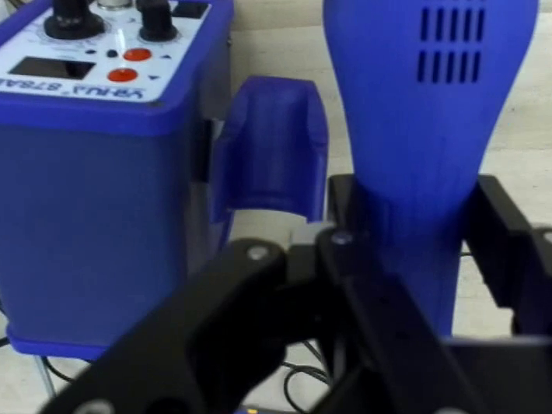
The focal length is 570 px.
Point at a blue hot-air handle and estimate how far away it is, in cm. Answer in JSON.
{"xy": [431, 7], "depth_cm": 12.5}
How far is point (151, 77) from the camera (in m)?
0.237
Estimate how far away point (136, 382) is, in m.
0.084
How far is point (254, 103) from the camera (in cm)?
26.3
